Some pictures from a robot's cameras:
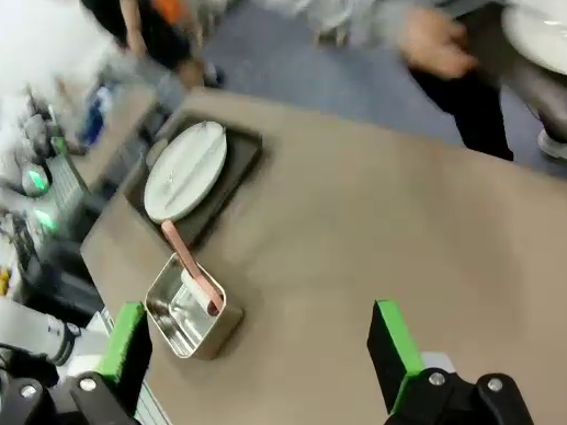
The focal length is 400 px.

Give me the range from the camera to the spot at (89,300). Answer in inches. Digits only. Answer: 100.5
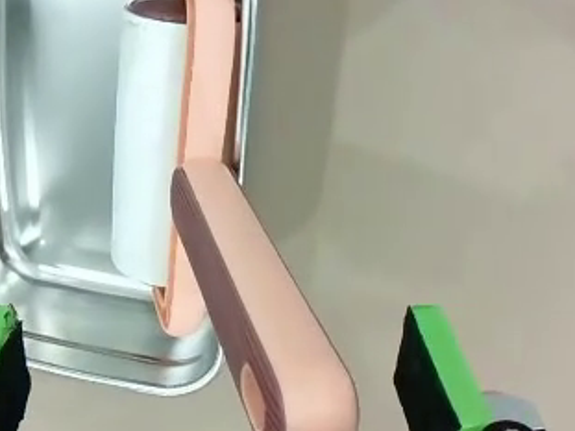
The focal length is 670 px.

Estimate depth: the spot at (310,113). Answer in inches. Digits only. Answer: 10.2
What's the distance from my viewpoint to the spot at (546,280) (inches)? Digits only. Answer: 11.1
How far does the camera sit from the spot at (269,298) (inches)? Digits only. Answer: 5.8
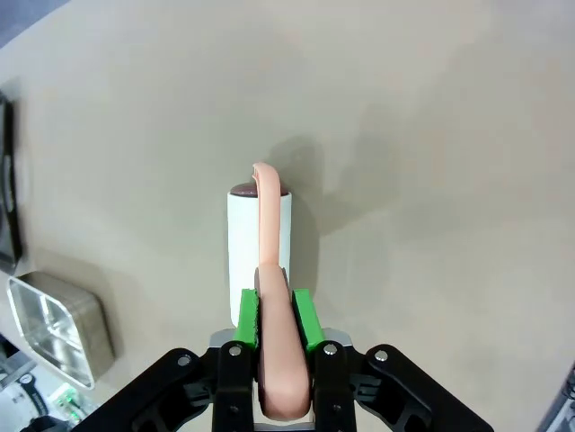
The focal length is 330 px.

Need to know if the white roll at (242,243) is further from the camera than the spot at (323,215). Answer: no
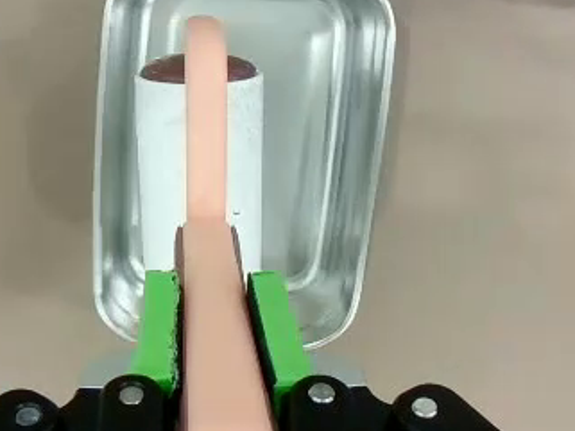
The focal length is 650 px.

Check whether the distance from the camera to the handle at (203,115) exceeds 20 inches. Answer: no
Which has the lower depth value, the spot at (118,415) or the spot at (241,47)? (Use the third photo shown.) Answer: spot at (118,415)
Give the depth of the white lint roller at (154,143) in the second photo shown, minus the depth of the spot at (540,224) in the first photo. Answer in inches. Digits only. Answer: -7.2
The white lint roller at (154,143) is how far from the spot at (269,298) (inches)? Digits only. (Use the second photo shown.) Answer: 3.7
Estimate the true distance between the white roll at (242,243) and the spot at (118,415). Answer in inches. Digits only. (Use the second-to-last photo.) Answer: 5.7
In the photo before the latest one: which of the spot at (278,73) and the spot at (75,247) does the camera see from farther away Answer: spot at (75,247)
